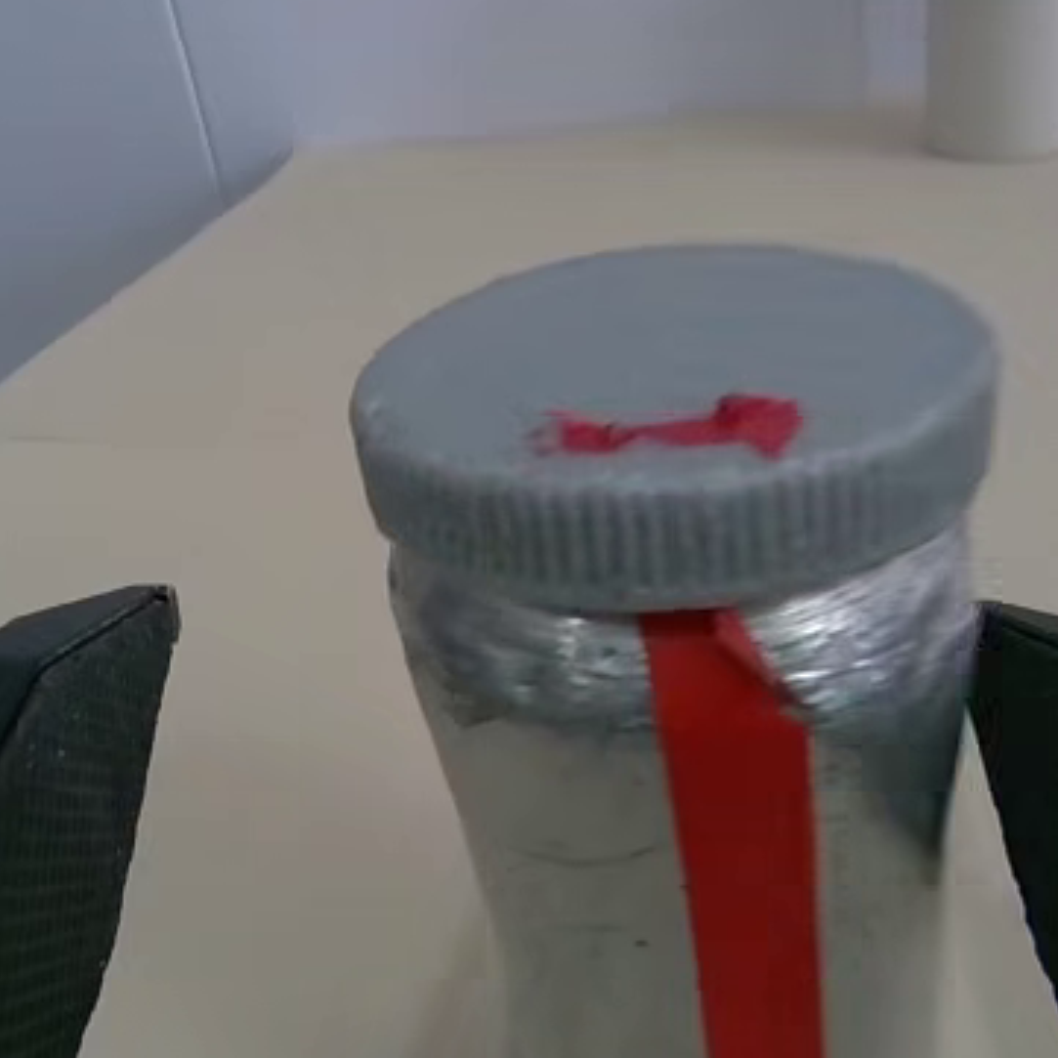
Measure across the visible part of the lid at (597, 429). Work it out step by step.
Physical size ≈ 4.5 cm
Edge pixels: (353, 429), (989, 429)
Size in the image = 989 − 353 = 636 px
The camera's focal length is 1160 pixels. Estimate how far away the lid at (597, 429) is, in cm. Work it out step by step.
Depth = focal length × physical size / size in the image = 1160 × 4.5 / 636 = 8.2 cm
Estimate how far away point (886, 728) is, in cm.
7.9
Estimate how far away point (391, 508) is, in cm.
8.4
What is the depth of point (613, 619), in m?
0.07
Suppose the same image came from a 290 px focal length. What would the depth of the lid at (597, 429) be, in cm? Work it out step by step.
Depth = focal length × physical size / size in the image = 290 × 4.5 / 636 = 2.1 cm
